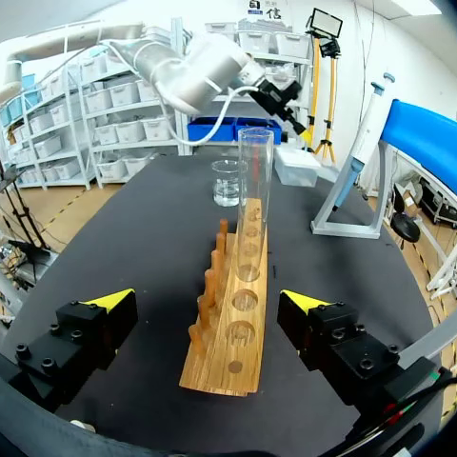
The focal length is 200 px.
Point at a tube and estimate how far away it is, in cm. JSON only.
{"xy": [254, 140], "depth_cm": 10.2}
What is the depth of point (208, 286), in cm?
23.3
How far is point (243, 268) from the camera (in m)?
0.161
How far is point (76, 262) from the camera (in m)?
0.303
